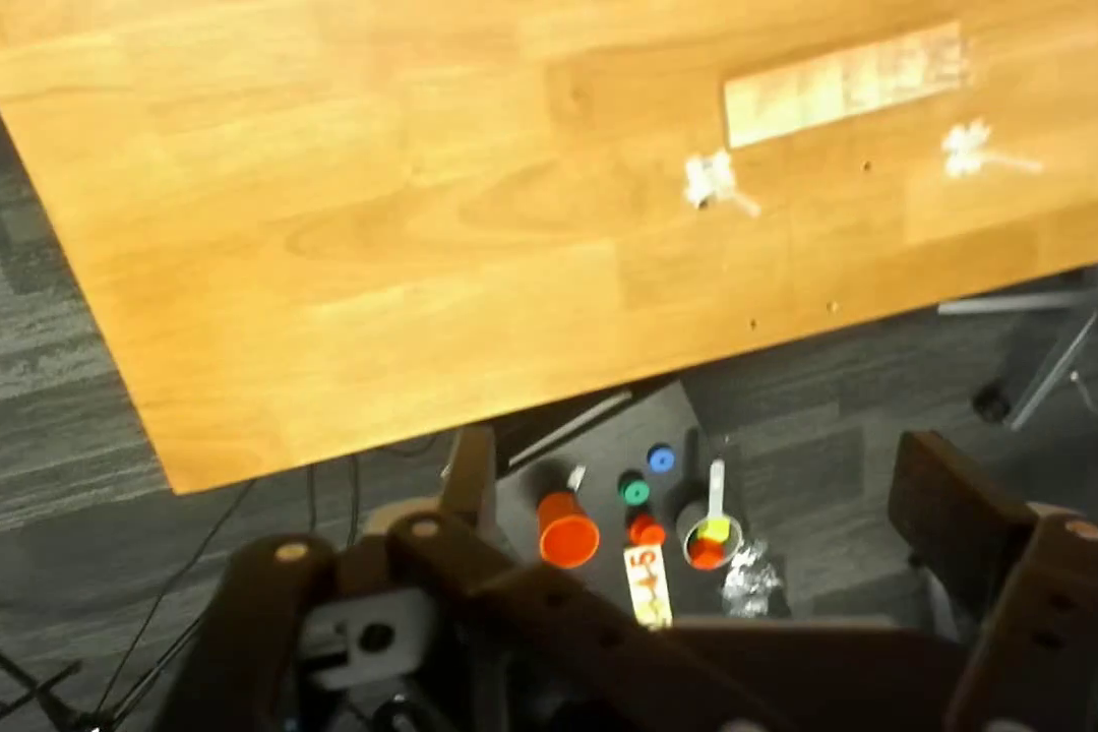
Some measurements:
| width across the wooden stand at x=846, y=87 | 2 inches. |
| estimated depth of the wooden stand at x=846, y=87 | 25 inches. |
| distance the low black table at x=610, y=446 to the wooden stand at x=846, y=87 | 21 inches. |
